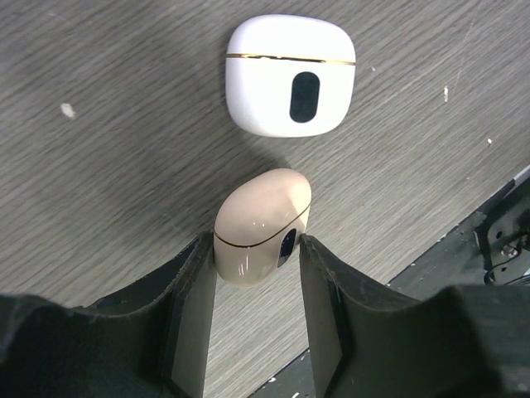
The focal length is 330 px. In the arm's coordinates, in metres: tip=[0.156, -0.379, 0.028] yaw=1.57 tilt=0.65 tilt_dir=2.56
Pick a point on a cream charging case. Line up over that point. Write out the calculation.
Cream charging case: pixel (261, 225)
Going straight down, the gripper lands at: (258, 240)
Offset right in the image ≈ -0.009 m
Offset up in the image ≈ 0.019 m
Image right, in the arm's axes = (cos(yaw), sin(yaw)) = (cos(1.57), sin(1.57)) = (0.001, 1.000)
Image up, in the arm's axes = (-sin(yaw), cos(yaw)) = (-1.000, 0.001)
Move = offset right * image right + offset up * image up = -0.009 * (0.001, 1.000) + 0.019 * (-1.000, 0.001) = (-0.019, -0.009) m
Target = tip + move = (0.156, -0.379) + (-0.019, -0.009) = (0.137, -0.388) m
Distance to move = sqrt((-0.019)^2 + (-0.009)^2) = 0.021 m
Lined up before the move (within 0.02 m)? 0.021 >= 0.02, so no
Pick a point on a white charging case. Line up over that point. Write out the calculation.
White charging case: pixel (289, 75)
Going straight down, the gripper lands at: (258, 240)
Offset right in the image ≈ 0.007 m
Offset up in the image ≈ 0.071 m
Image right, in the arm's axes = (cos(yaw), sin(yaw)) = (cos(1.57), sin(1.57)) = (0.001, 1.000)
Image up, in the arm's axes = (-sin(yaw), cos(yaw)) = (-1.000, 0.001)
Move = offset right * image right + offset up * image up = 0.007 * (0.001, 1.000) + 0.071 * (-1.000, 0.001) = (-0.071, 0.007) m
Target = tip + move = (0.156, -0.379) + (-0.071, 0.007) = (0.085, -0.372) m
Distance to move = sqrt((-0.071)^2 + 0.007^2) = 0.071 m
Lined up before the move (within 0.02 m)? 0.071 >= 0.02, so no
